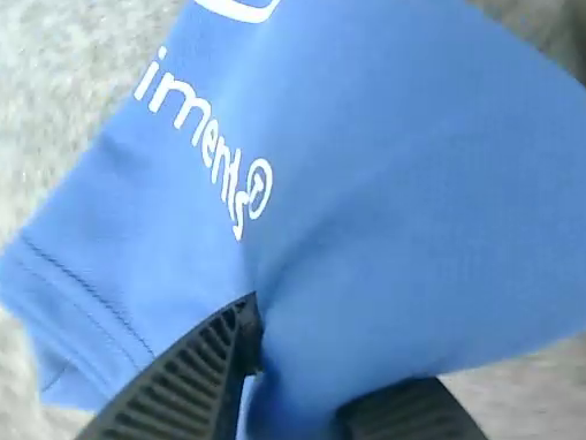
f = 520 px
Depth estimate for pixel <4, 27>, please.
20.4 cm

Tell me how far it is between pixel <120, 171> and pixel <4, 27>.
7.2 cm

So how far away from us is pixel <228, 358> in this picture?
10.5 cm

